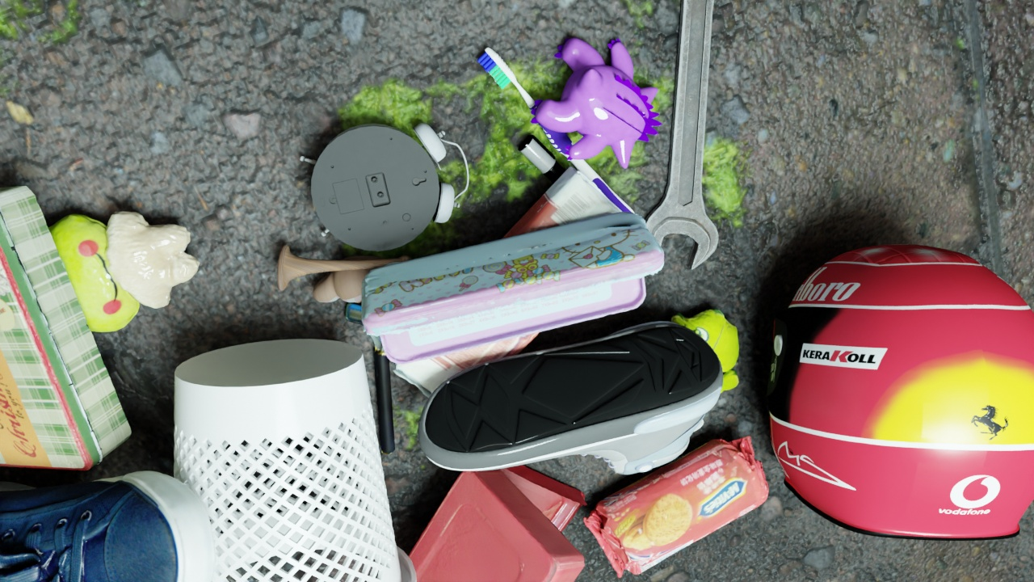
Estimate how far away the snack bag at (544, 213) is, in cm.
61.3
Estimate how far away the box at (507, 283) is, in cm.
54.1
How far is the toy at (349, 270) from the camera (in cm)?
58.6
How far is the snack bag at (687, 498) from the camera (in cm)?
71.3
